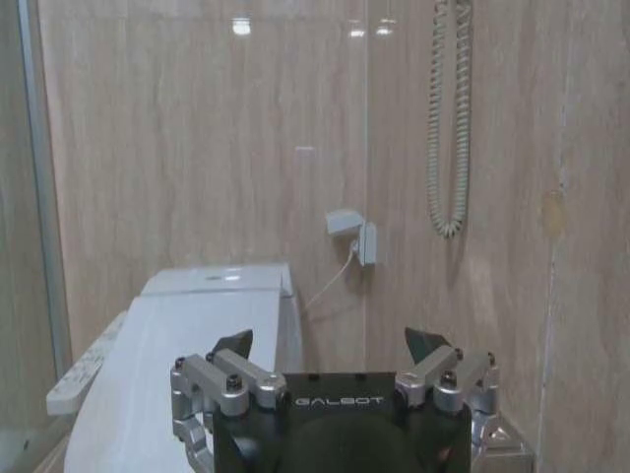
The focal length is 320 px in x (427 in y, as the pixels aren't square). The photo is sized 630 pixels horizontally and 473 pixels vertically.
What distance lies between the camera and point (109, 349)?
2.435 ft

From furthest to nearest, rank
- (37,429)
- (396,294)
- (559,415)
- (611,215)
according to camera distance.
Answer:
(37,429), (396,294), (559,415), (611,215)

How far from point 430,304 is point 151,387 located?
586 millimetres

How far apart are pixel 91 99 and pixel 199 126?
36.0cm

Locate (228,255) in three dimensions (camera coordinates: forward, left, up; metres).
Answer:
(1.093, 0.308, -0.037)

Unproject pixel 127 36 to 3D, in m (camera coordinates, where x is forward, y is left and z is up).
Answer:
(1.029, 0.628, 0.506)

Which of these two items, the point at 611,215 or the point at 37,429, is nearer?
the point at 611,215

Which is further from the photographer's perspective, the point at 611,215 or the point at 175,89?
the point at 175,89

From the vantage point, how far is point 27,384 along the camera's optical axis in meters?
1.00

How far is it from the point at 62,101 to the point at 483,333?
1.31 meters

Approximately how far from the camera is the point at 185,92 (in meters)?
1.05

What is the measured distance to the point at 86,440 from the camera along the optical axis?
568mm

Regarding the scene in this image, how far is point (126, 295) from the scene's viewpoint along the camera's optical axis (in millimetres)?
1063

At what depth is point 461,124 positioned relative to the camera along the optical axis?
439 millimetres

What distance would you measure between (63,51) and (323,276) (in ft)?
3.35

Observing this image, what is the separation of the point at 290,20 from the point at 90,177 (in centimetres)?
78.4

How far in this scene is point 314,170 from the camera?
1.09 metres

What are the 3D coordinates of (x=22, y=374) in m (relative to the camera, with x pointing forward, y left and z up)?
(0.988, 0.939, -0.318)

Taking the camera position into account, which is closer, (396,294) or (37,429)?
(396,294)

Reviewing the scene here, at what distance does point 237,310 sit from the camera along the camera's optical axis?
74.6 centimetres

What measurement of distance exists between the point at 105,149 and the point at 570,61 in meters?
1.22

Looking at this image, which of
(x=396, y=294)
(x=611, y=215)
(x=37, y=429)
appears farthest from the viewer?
(x=37, y=429)

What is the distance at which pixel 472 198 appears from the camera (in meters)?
0.45
